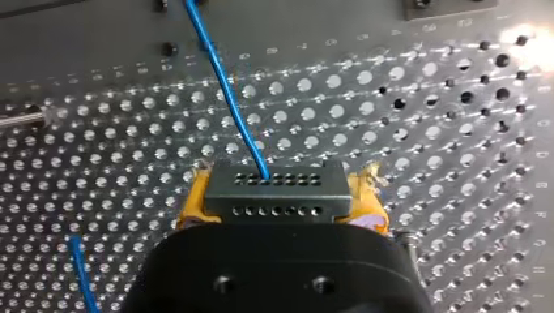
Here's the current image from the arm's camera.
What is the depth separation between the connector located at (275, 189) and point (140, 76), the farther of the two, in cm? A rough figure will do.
18 cm
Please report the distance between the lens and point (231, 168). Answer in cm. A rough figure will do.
13 cm
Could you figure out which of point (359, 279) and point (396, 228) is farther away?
Point (396, 228)
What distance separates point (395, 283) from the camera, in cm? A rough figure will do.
7 cm
